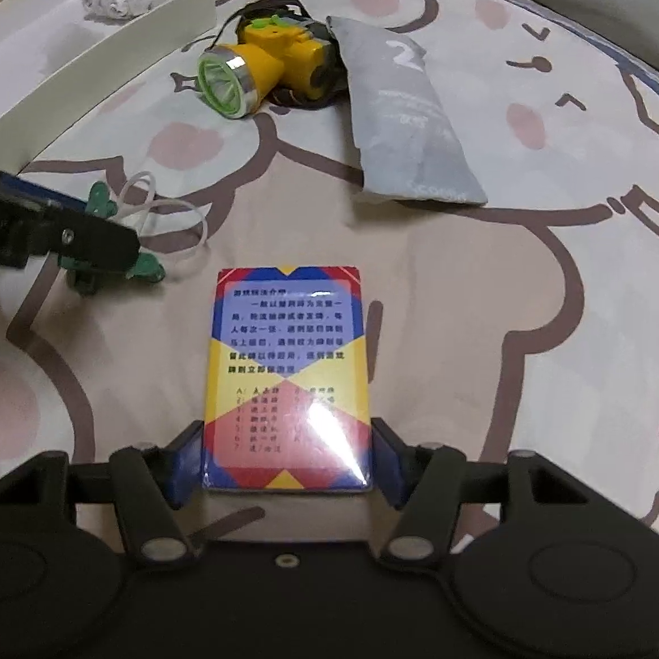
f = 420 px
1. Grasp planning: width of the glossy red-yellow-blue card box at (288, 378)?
5.4 cm
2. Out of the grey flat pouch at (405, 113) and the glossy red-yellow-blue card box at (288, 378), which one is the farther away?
The grey flat pouch
